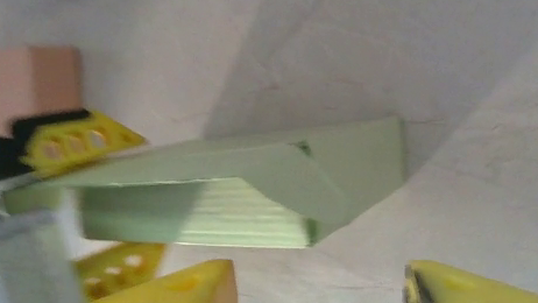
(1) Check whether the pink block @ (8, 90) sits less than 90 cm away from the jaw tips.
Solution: Yes.
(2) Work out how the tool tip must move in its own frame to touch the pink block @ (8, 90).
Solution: Left 26.2 cm / down 8.1 cm / forward 28.6 cm.
